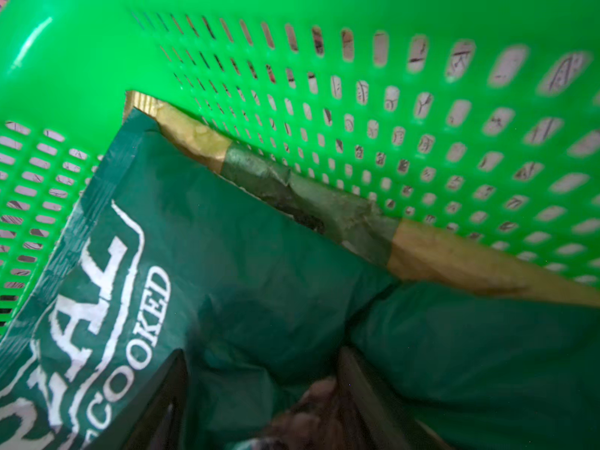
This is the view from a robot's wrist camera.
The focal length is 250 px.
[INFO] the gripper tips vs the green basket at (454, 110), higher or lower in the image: Lower
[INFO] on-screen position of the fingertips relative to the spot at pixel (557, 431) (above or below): Above
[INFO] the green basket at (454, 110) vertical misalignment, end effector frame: Up by 83 mm
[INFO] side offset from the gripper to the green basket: Right by 42 mm
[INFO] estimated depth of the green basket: 57 mm
